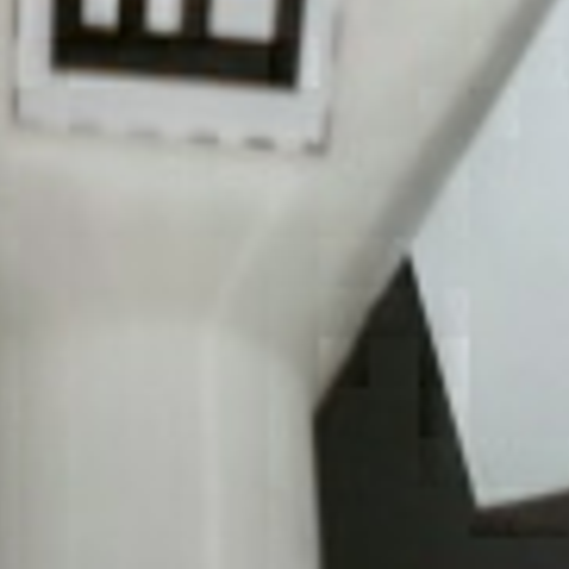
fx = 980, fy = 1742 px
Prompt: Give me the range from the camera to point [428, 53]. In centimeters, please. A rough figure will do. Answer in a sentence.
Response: Point [428, 53] sits 8 cm from the camera.

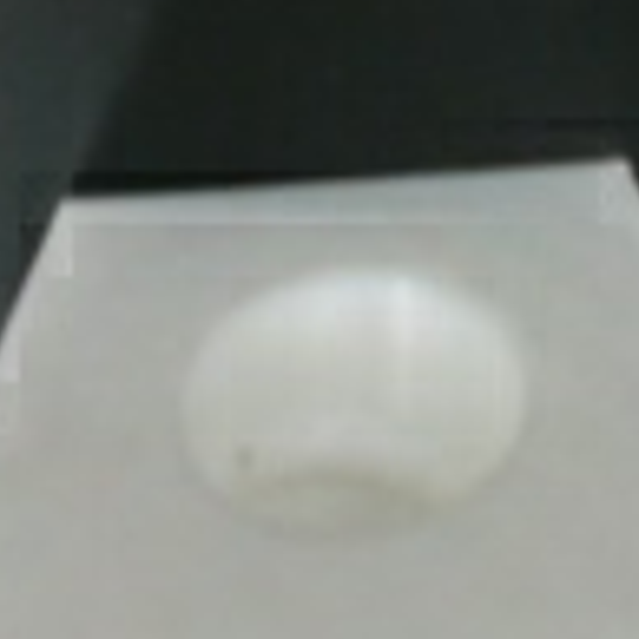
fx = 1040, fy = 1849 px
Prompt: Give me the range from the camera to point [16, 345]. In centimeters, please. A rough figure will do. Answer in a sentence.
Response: Point [16, 345] sits 9 cm from the camera.

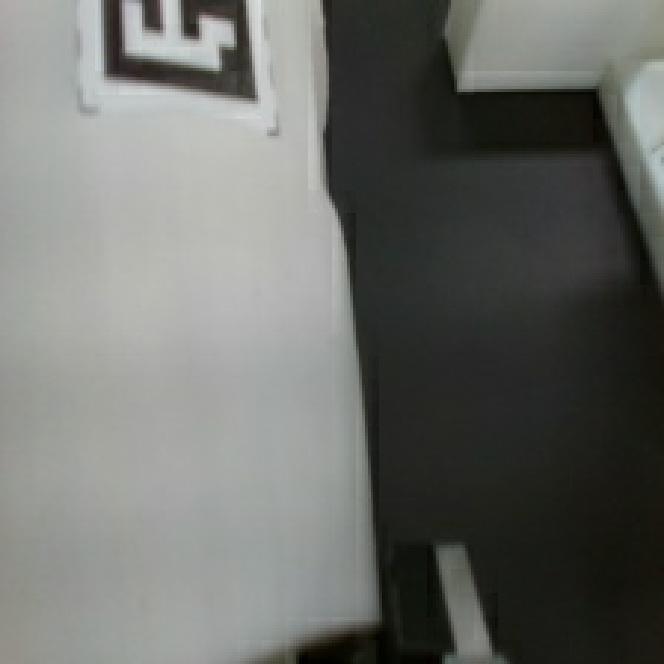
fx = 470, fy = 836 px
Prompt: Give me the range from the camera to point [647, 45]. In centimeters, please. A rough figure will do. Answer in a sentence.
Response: Point [647, 45] sits 20 cm from the camera.

